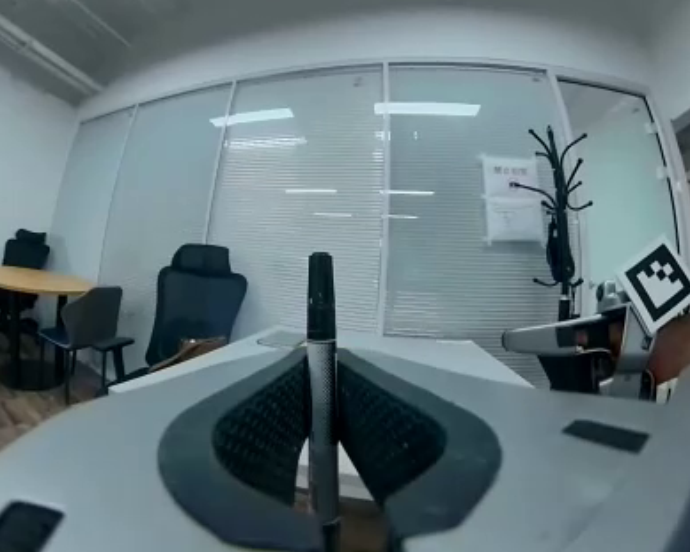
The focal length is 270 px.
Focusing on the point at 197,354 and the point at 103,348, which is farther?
the point at 197,354

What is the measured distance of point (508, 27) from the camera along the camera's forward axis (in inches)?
50.13

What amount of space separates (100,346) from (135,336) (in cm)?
89.0

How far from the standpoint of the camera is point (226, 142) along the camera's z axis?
1.558 meters

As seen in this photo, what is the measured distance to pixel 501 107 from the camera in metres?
1.310

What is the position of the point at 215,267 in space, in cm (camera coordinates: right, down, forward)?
(-70.6, -3.0, 137.7)

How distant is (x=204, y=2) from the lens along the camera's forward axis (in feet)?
5.386

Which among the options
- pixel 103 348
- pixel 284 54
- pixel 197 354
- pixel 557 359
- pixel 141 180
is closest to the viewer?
pixel 557 359

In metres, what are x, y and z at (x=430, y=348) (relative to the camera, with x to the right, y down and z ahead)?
(0.380, 0.332, 1.204)

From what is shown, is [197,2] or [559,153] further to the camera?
[197,2]

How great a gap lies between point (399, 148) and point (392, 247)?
577mm

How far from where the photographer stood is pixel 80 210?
1.798 meters

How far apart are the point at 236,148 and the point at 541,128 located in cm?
196.2

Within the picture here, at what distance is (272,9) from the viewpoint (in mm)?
1527

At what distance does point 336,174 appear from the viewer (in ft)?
4.755

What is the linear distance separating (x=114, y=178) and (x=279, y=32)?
188.4 cm

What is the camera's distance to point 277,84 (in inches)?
59.55

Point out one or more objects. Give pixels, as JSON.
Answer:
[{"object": "black pen", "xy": [320, 315]}]
